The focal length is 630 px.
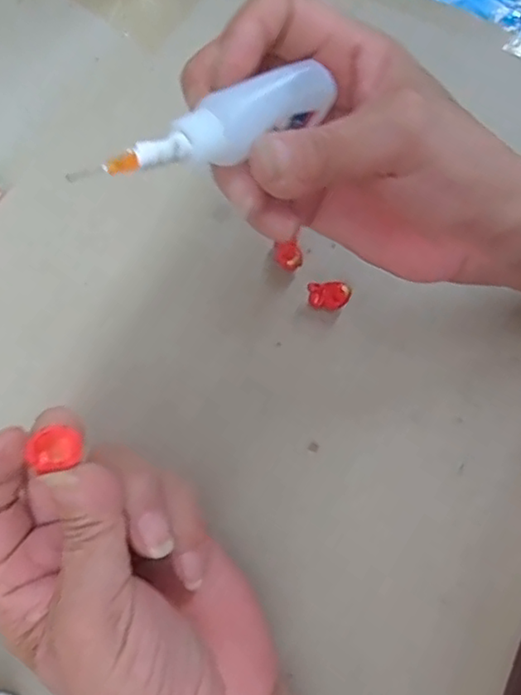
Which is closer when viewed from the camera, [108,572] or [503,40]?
[108,572]

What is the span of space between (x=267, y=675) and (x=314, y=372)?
134 millimetres

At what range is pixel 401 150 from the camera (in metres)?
0.205

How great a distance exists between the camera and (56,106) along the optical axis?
37.1 centimetres

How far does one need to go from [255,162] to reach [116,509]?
12.5 cm

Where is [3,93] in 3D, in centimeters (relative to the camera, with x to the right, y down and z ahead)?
(-15.8, -15.7, 37.3)

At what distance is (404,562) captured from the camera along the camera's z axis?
0.289 metres

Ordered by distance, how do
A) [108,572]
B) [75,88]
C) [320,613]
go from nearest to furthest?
[108,572] → [320,613] → [75,88]

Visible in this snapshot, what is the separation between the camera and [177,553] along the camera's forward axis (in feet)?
0.734

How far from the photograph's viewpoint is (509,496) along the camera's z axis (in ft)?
0.975

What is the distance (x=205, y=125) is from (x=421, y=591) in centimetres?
21.7

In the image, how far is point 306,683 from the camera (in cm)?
27.4

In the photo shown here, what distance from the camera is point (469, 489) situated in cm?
29.6

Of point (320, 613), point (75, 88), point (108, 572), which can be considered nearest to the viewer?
point (108, 572)

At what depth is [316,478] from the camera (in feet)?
0.977

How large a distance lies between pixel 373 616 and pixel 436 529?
4.7cm

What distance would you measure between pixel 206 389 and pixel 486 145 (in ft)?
0.536

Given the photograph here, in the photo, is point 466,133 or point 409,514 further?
point 409,514

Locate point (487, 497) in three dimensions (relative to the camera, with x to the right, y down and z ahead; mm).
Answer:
(103, 68, 295)

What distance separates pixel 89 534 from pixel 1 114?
10.94 inches

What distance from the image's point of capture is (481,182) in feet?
0.719

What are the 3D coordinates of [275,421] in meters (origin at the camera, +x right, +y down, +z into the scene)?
(0.007, 0.035, 0.304)

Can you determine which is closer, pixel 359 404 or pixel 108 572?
pixel 108 572
